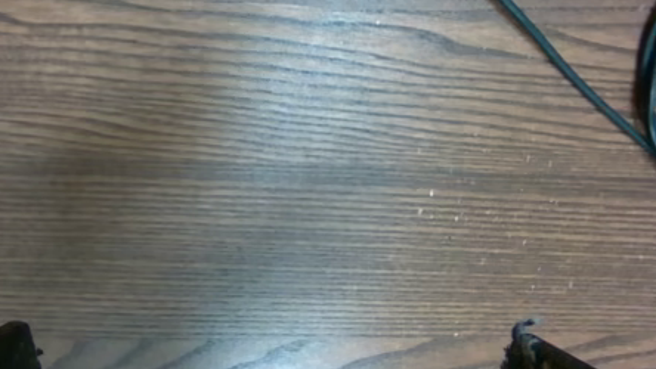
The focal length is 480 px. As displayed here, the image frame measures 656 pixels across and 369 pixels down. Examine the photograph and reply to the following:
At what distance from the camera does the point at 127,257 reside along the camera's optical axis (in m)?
0.22

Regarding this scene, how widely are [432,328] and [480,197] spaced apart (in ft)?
0.24

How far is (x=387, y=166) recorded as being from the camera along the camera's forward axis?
0.794 ft

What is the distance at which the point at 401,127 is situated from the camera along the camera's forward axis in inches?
9.44

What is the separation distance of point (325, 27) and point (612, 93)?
0.503 feet

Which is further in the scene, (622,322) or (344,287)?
(622,322)

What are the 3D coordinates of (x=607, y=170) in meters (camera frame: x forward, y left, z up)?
(0.268, -0.146, 0.007)

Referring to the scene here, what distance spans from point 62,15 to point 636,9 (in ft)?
0.90

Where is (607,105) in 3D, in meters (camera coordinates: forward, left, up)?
(0.261, -0.143, 0.041)

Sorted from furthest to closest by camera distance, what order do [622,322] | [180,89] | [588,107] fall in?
[622,322], [588,107], [180,89]

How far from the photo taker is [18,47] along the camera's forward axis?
196 mm

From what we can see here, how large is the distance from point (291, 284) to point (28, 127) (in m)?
0.14

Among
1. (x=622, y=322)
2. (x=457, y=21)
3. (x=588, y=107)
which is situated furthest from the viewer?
(x=622, y=322)

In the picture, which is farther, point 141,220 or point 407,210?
point 407,210

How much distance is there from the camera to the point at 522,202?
261 mm

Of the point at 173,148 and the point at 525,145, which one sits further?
the point at 525,145

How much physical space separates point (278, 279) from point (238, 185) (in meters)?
0.05

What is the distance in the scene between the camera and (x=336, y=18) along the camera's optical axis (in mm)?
224

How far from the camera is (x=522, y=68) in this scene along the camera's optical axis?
9.76 inches

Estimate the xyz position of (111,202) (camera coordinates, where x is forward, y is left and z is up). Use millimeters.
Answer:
(216, 102, -9)

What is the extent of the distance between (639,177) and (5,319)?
33.3cm

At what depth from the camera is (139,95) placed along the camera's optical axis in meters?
0.21

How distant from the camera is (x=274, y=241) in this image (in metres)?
0.24
